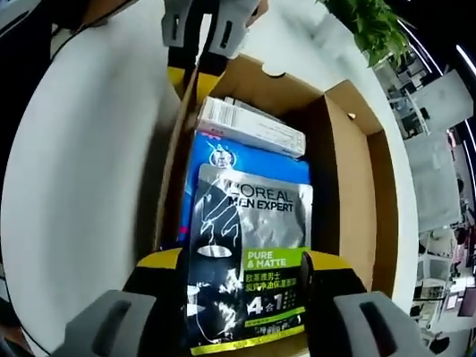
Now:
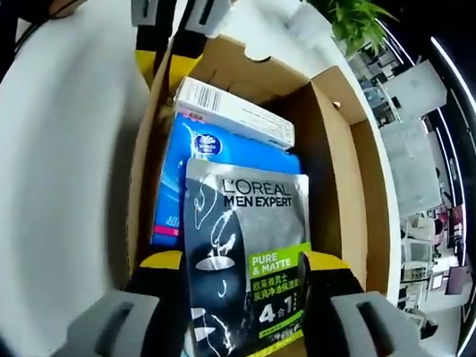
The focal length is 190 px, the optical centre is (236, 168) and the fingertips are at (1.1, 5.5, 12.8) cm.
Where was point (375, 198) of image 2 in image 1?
[385, 207]
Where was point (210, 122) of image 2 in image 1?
[228, 136]
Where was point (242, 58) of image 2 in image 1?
[260, 73]
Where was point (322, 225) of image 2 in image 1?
[325, 233]
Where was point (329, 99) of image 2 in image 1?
[344, 111]
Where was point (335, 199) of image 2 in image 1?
[337, 207]
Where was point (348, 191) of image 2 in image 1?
[355, 199]
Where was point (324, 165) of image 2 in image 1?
[331, 173]
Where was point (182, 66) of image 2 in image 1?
[207, 82]
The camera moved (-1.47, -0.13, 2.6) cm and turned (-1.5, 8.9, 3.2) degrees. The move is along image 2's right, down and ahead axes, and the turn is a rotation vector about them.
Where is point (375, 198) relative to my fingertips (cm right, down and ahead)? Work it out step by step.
Same point in image 1: (385, 207)
Lens distortion: too large to triangulate
Depth by eye ≈ 23.4 cm
Right of the camera ≈ 21.6 cm
Down from the camera ≈ 4.6 cm
Offset = (right, down, depth) - fingertips = (21.6, 4.6, 23.4) - (1.1, 5.5, 12.8) = (20.5, -0.9, 10.6) cm
Between the fingers? no
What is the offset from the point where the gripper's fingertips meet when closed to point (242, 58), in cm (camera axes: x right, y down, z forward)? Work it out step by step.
Same point in image 1: (260, 73)
Lens distortion: too large to triangulate
Depth by eye ≈ 16.3 cm
Right of the camera ≈ 0.6 cm
Down from the camera ≈ -10.7 cm
Offset = (right, down, depth) - fingertips = (0.6, -10.7, 16.3) - (1.1, 5.5, 12.8) = (-0.5, -16.2, 3.5) cm
Between the fingers? no
